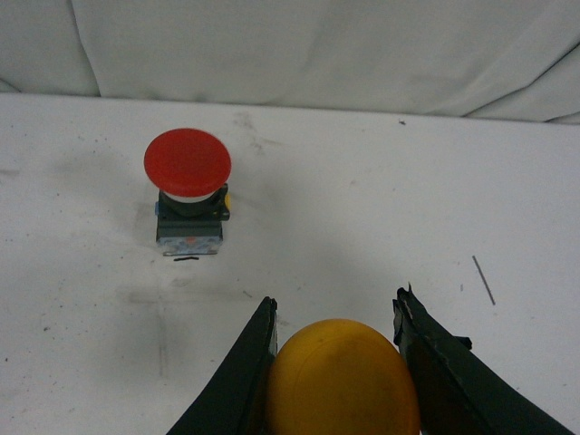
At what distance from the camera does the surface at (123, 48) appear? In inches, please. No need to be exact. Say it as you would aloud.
eight inches

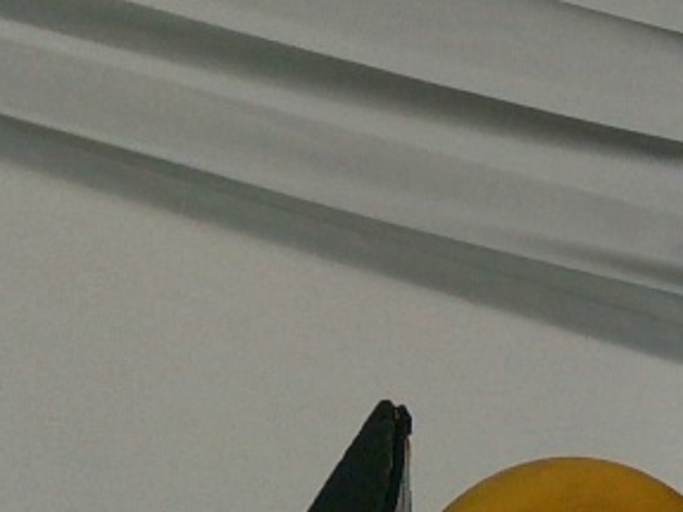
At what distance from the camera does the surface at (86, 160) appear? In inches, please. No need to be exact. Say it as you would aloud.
thirty-six inches

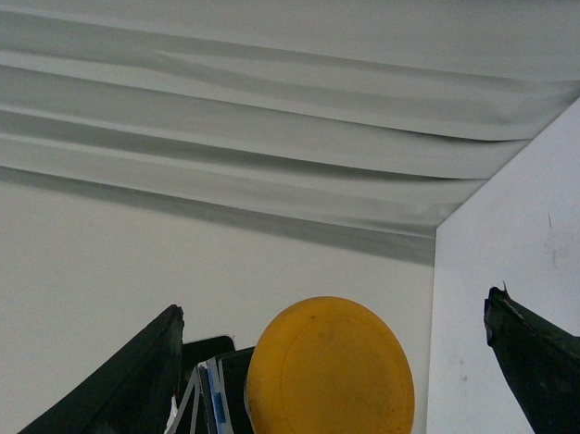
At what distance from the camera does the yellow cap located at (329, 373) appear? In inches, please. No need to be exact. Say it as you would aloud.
three inches

